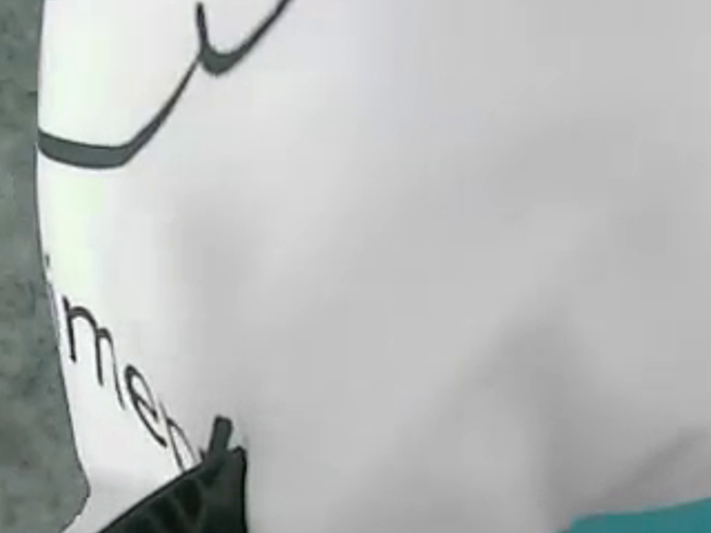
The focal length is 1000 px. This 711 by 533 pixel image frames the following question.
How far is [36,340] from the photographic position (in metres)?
0.278

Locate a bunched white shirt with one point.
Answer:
[492, 187]

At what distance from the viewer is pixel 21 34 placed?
281 mm

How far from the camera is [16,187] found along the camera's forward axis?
280 millimetres

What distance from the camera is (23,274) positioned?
0.279m

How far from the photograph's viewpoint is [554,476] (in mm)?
108

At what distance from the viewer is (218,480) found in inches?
4.68

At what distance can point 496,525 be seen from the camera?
0.108 metres

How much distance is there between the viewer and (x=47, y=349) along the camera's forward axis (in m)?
0.278
